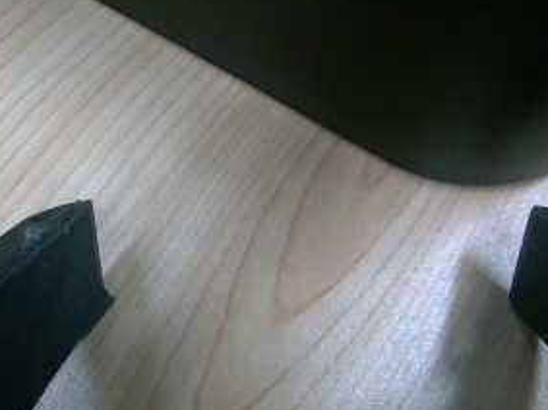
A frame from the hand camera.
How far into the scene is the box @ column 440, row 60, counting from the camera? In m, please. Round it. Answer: roughly 0.07m
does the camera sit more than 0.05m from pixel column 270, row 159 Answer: yes
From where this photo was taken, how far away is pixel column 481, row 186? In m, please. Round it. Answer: roughly 0.11m
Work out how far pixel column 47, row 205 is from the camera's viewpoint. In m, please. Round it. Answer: roughly 0.10m
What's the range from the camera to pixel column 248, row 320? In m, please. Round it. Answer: roughly 0.09m
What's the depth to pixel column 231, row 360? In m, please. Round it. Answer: roughly 0.09m
